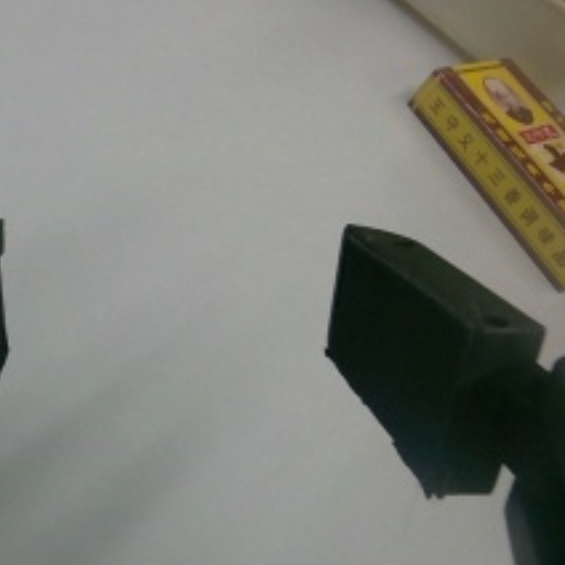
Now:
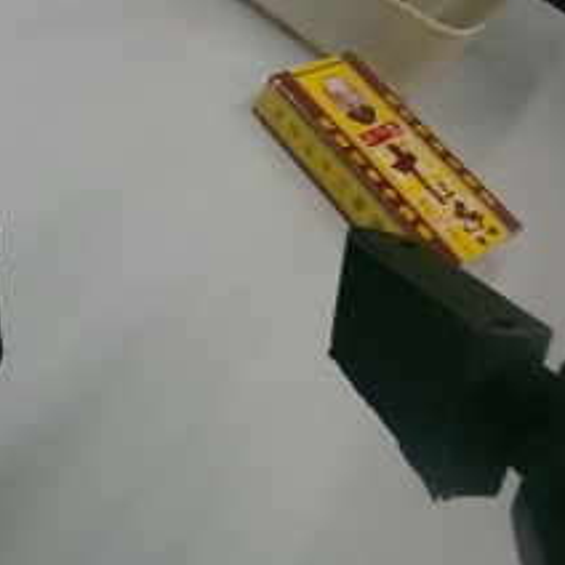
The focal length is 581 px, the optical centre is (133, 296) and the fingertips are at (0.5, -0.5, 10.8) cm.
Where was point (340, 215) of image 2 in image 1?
[489, 207]
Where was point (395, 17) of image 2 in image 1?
[563, 23]
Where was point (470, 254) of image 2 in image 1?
out of view
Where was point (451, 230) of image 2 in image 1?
out of view
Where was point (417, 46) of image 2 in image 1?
out of view
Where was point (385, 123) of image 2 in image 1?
[542, 126]
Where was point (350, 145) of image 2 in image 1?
[510, 140]
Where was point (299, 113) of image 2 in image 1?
[461, 105]
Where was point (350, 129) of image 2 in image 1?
[509, 126]
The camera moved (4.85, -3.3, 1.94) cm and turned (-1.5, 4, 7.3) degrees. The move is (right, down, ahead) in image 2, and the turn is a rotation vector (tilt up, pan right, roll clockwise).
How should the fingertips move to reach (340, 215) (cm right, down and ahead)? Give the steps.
Match in image 1: (489, 207)
Lens distortion: small
With the camera's turn undone = (489, 207) rotated by (1.5, -4, -7.3) degrees = (423, 154)
Disparity in x = 423 - 340 = 83 px
Pixels from centre = 423 - 133 = 290 px
Depth = (focal length * move right - pixels from centre * move ahead) / disparity = (581 * 4.85 - 290 * 1.94) / 83 = (2817.85 - 562.6) / 83 = 2255.25 / 83 = 27.2 cm
Right of the camera = (x - centre x) * depth / focal length = (340 - 133) * 27.2 / 581 = 9.7 cm
Down from the camera = (y - centre y) * depth / focal length = (215 - 296) * 27.2 / 581 = -3.8 cm
From the fingertips = (right, down, depth) - fingertips = (9.7, -3.8, 27.2) - (0.5, -0.5, 10.8) = (9.2, -3.3, 16.4) cm
Between the fingers? no
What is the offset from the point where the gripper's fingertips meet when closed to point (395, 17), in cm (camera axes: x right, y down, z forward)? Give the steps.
Match in image 1: (563, 23)
Lens distortion: small
With the camera's turn undone = (563, 23) rotated by (1.5, -4, -7.3) degrees = (471, -31)
Disparity in x = 471 - 395 = 76 px
Pixels from centre = 471 - 133 = 338 px
Depth = (focal length * move right - pixels from centre * move ahead) / disparity = (581 * 4.85 - 338 * 1.94) / 76 = (2817.85 - 655.72) / 76 = 2162.13 / 76 = 28.4 cm
Right of the camera ~ 13.0 cm
Down from the camera ~ -13.8 cm
From the fingertips = (right, down, depth) - fingertips = (13.0, -13.8, 28.4) - (0.5, -0.5, 10.8) = (12.5, -13.3, 17.6) cm
Between the fingers? no
